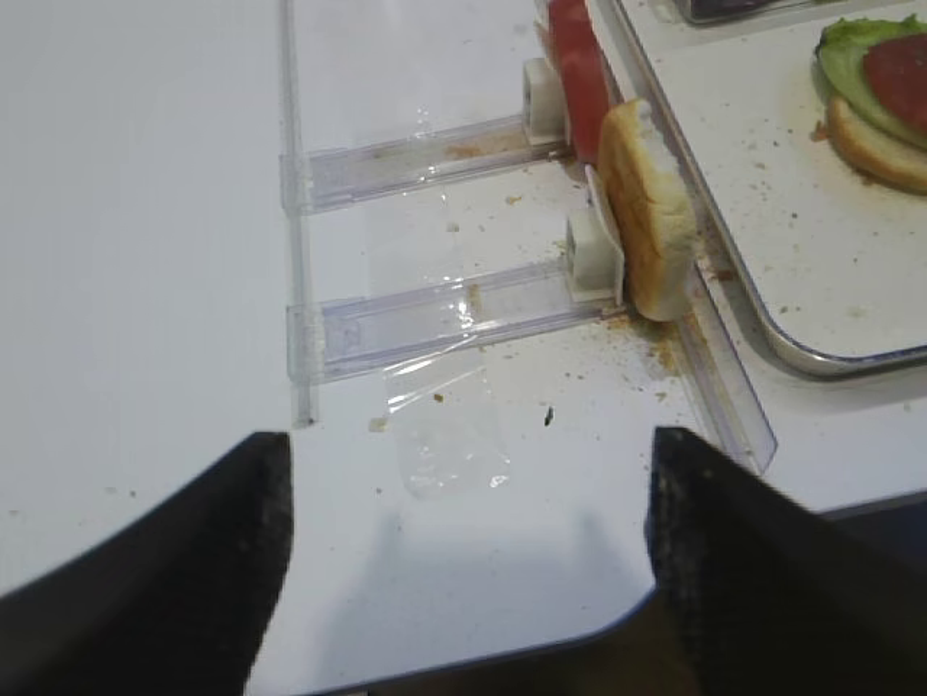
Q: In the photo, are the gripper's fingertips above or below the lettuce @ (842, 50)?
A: below
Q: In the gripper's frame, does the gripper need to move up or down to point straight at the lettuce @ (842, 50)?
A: up
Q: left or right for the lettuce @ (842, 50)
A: right
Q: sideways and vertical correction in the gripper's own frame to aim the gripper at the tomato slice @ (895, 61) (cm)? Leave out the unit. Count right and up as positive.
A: 20.6, 5.8
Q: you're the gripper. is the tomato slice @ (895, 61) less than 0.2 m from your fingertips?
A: no
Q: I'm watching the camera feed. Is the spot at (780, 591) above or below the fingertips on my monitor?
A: below
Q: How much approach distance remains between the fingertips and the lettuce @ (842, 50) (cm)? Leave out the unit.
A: 27.7
